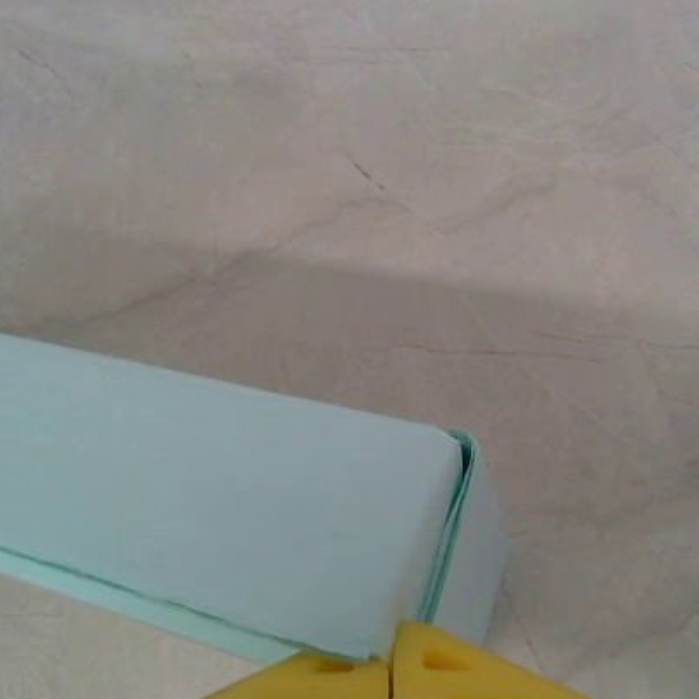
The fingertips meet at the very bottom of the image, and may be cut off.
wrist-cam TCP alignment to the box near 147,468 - left by 0.039 m, up by 0.016 m
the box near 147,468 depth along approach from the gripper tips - 0.025 m
